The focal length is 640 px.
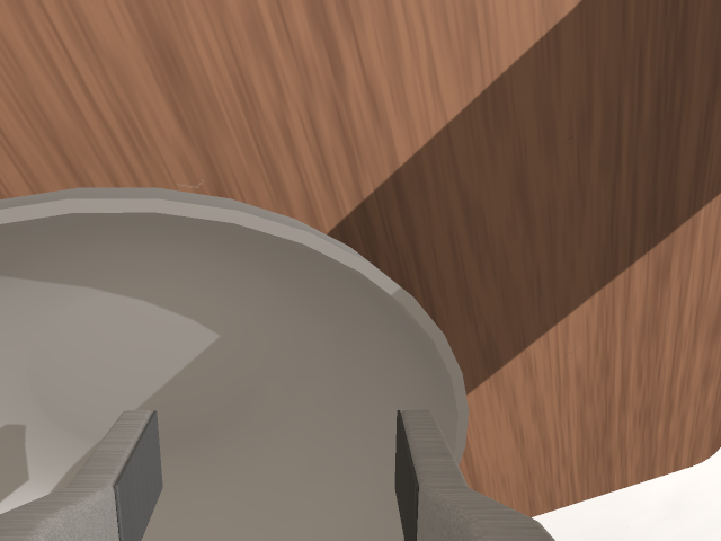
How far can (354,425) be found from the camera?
215mm

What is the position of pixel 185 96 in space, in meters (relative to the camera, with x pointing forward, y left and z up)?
(0.154, 0.043, 0.042)

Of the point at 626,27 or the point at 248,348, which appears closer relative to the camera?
the point at 626,27

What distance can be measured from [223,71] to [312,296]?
0.220 feet

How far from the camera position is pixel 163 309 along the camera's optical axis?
0.609ft

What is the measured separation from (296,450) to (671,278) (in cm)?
14.4

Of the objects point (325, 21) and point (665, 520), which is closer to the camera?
point (325, 21)

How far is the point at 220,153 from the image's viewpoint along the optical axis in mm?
165

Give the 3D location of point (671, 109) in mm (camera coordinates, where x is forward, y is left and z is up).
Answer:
(189, -88, 46)

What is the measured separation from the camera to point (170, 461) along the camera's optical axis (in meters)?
0.225

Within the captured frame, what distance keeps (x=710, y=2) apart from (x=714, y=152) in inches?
1.89

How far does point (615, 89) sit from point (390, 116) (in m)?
0.063

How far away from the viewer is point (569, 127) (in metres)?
0.185

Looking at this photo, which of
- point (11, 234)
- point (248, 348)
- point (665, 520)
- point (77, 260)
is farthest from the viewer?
point (665, 520)

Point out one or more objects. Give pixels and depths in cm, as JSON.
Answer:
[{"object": "bowl", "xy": [114, 329], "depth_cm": 18.6}]

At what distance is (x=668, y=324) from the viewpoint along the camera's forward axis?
246 mm

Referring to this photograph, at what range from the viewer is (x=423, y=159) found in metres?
0.180

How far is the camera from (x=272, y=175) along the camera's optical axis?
172mm
